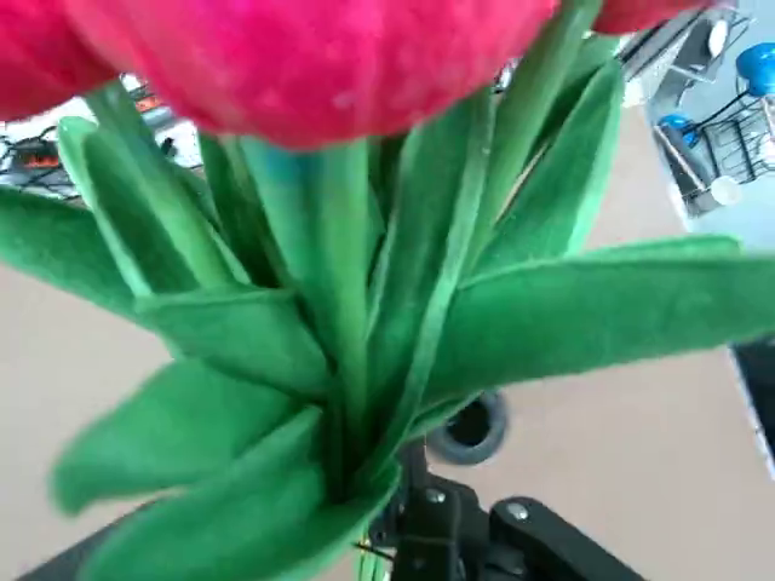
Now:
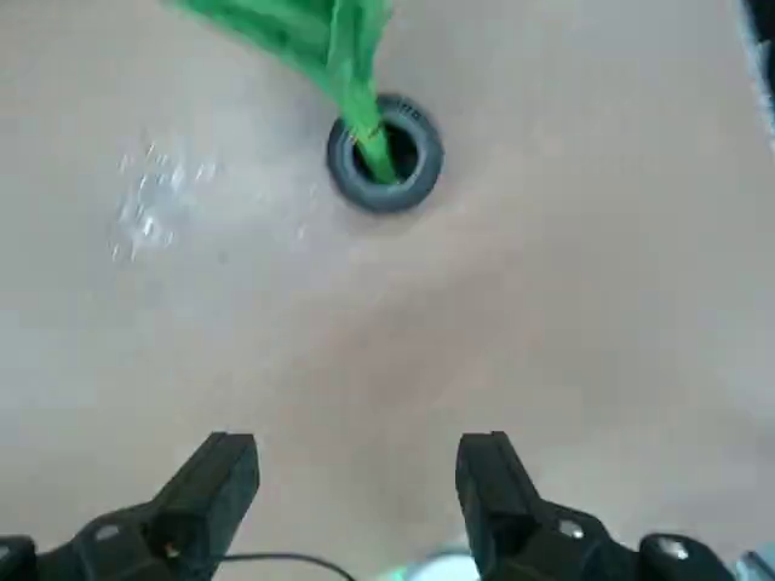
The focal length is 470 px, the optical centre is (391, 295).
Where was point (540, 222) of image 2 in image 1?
[558, 468]
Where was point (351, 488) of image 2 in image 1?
out of view
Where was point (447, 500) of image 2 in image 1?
out of view
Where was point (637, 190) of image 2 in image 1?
[643, 456]
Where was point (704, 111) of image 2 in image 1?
[698, 401]
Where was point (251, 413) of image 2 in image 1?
out of view
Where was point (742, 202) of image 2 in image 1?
[734, 484]
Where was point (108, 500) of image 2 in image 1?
out of view
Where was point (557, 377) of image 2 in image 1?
out of view
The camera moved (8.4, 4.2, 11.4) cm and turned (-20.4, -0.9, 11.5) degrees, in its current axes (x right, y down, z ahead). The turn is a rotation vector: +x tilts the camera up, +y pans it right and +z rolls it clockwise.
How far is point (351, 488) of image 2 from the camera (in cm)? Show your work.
Same point in image 1: out of view, so can't triangulate
Estimated depth ≈ 64.2 cm
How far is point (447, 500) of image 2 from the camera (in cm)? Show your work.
Same point in image 1: out of view, so can't triangulate
Estimated depth ≈ 66.0 cm
